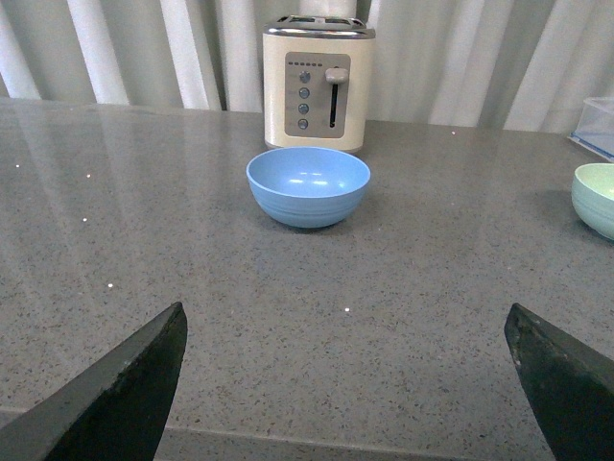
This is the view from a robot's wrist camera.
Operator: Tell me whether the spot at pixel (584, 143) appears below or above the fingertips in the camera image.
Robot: Above
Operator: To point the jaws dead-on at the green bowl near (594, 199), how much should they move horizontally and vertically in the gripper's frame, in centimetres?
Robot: 30.2 to the right; 10.1 down
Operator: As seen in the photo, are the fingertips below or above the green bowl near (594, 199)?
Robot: Below
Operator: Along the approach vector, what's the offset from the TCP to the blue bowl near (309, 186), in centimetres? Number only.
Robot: 38.6
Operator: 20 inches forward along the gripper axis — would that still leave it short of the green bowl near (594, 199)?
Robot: No
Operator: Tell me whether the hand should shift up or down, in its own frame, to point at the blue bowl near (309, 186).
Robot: down
